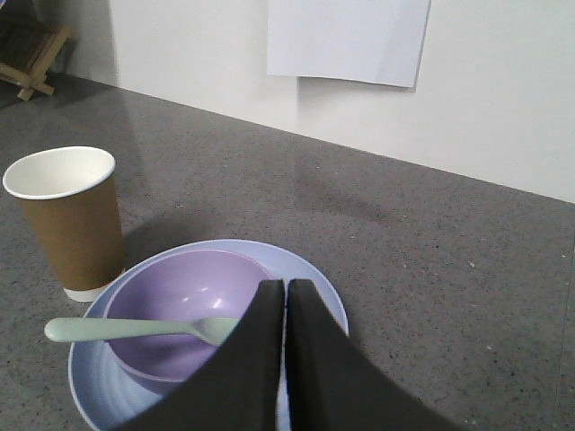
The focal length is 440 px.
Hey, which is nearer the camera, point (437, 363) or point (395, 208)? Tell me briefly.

Point (437, 363) is closer to the camera.

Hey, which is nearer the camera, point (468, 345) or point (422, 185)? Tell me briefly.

Point (468, 345) is closer to the camera.

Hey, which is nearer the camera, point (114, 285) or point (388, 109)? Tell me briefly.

Point (114, 285) is closer to the camera.

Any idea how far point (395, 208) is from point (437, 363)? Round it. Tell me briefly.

Just about 23 cm.

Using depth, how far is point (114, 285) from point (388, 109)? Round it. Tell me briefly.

They're about 45 cm apart.

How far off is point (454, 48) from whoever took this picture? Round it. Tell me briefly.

About 57 cm.

